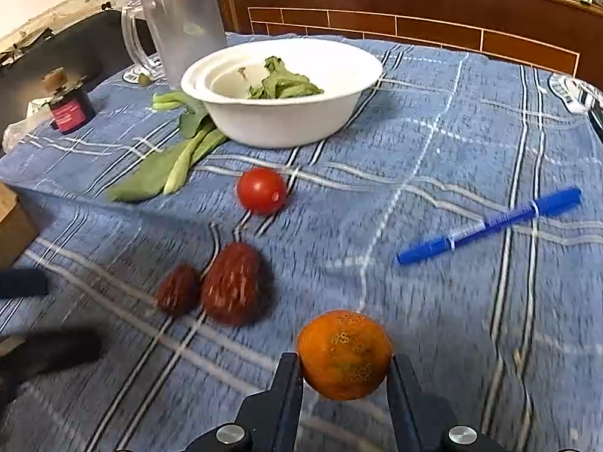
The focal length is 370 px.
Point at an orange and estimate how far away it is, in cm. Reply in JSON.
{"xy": [344, 350], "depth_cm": 11.0}
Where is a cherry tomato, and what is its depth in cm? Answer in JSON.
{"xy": [261, 188], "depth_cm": 20.3}
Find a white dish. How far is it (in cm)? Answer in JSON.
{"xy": [341, 69], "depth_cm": 27.1}
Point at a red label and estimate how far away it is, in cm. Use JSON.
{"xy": [68, 115], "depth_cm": 35.2}
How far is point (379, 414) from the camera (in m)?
0.136
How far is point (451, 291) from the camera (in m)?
0.161
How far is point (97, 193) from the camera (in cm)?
24.5
